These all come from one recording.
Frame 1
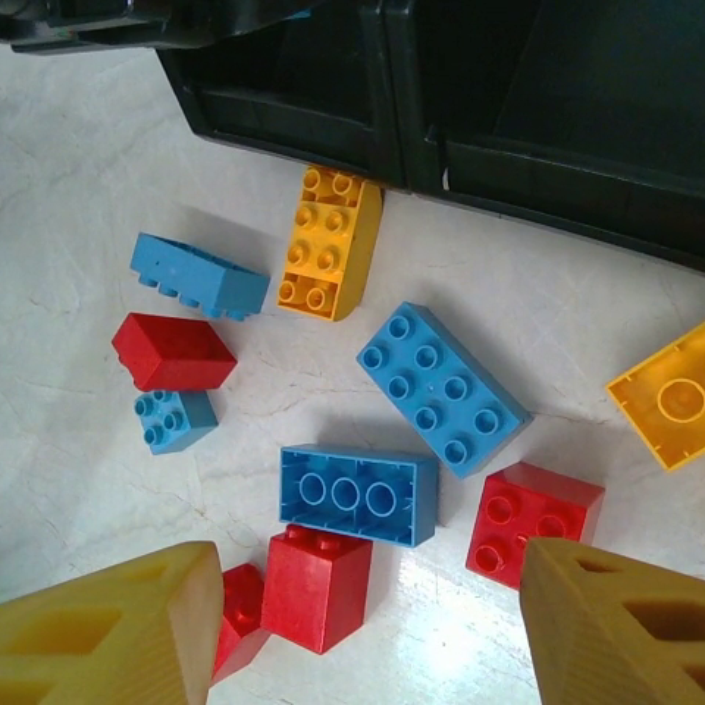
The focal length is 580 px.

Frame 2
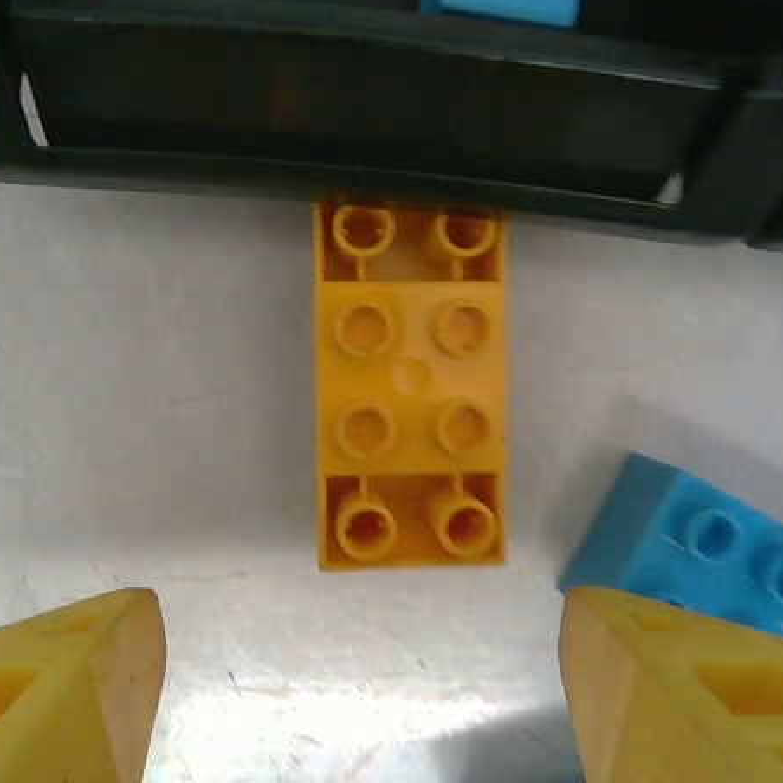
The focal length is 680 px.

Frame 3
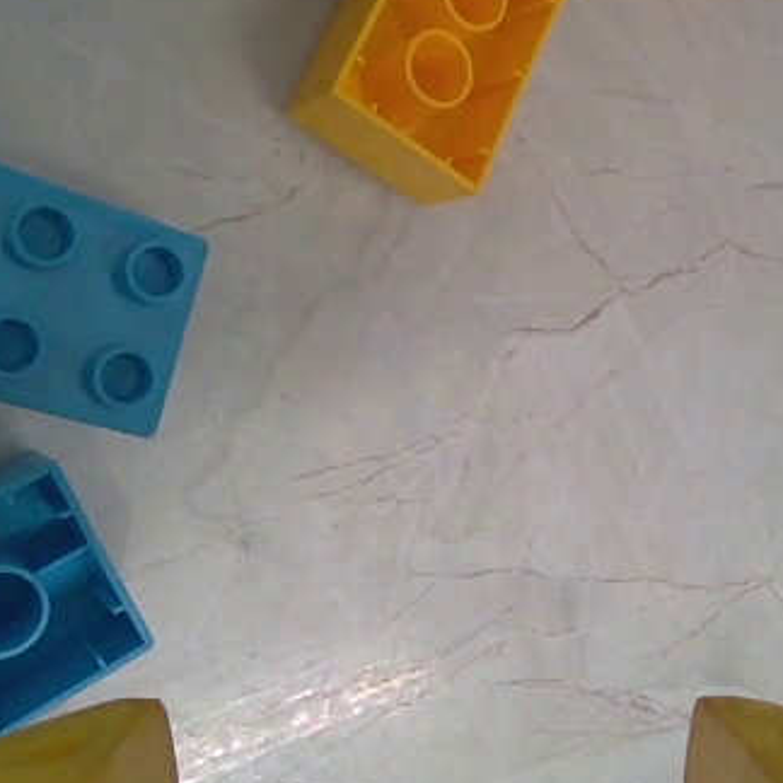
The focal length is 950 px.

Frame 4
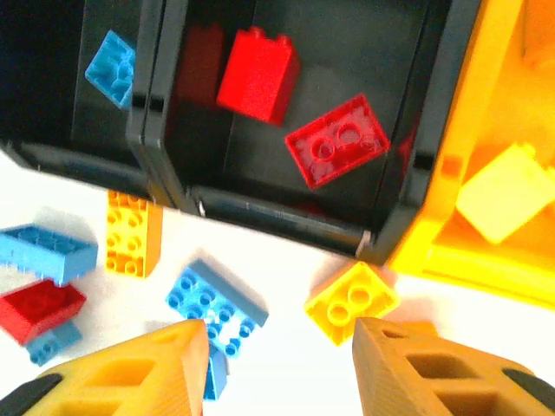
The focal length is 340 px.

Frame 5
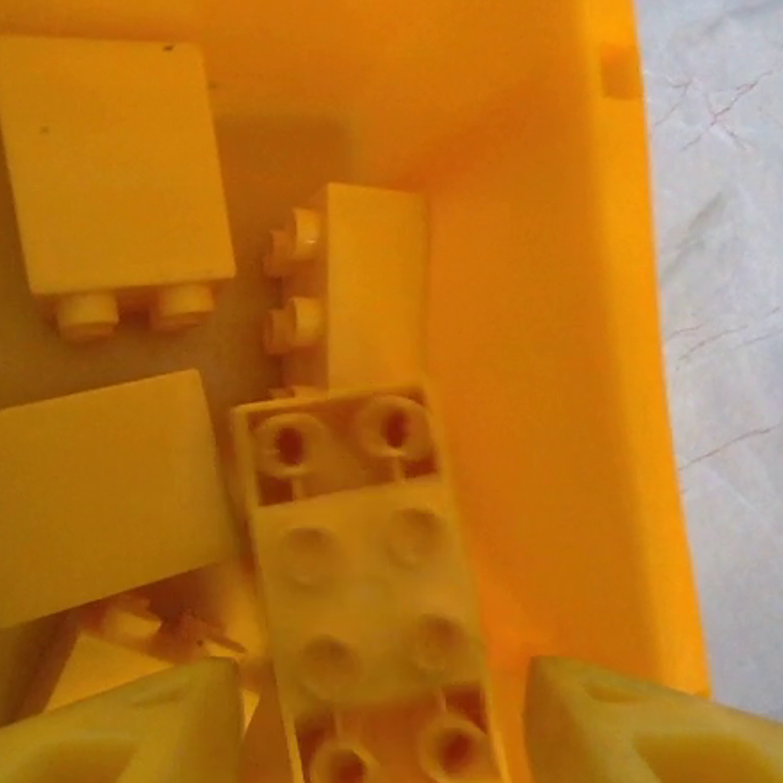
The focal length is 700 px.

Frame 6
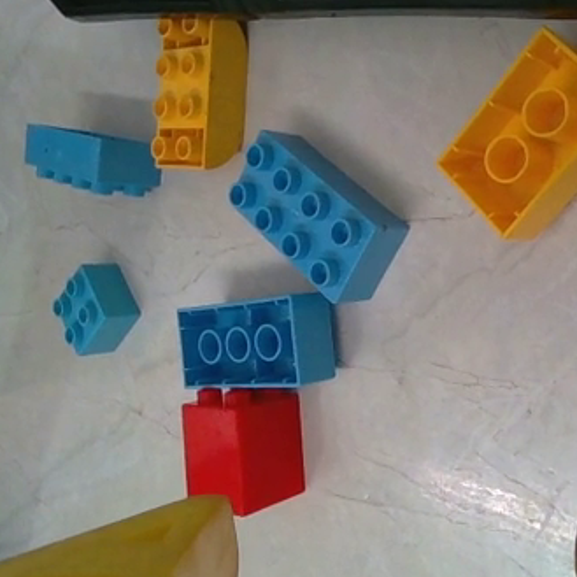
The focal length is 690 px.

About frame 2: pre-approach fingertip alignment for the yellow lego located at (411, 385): 0.8 centimeters right, then 2.1 centimeters up
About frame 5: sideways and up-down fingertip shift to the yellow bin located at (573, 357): 2.7 centimeters right, then 3.8 centimeters up
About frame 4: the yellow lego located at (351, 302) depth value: 19.7 centimeters
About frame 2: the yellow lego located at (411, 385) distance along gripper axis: 3.1 centimeters
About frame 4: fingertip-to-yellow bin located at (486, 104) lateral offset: 7.2 centimeters right
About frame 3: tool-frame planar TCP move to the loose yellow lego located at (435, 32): 0.2 centimeters right, then 5.7 centimeters up
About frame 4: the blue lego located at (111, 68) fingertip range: 20.9 centimeters
